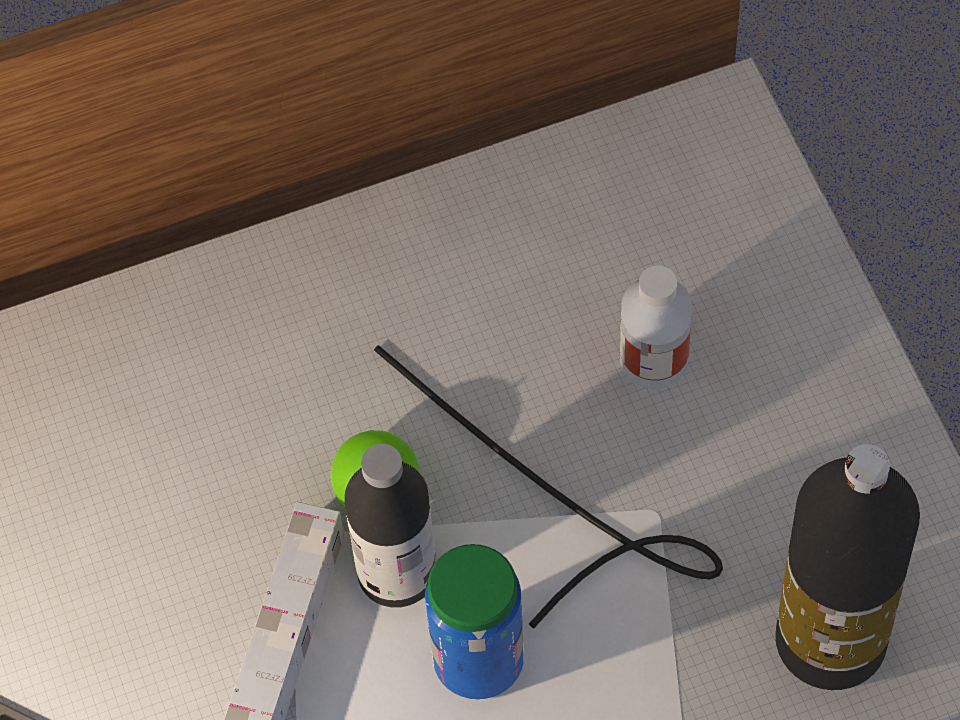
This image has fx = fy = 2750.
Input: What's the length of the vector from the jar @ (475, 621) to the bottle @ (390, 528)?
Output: 0.3 feet.
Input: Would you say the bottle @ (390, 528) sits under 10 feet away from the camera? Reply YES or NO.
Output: YES.
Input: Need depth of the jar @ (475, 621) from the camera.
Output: 6.6 feet.
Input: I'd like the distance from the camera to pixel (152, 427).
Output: 7.5 feet.
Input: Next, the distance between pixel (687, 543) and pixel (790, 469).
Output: 0.4 feet.
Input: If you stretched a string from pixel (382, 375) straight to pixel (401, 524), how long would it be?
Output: 0.8 feet.
